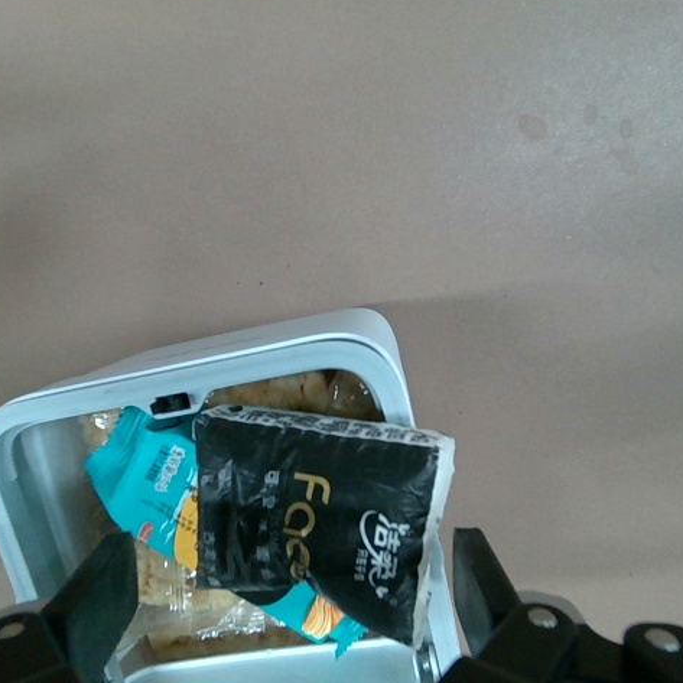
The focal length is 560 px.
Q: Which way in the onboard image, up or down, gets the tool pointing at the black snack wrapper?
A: up
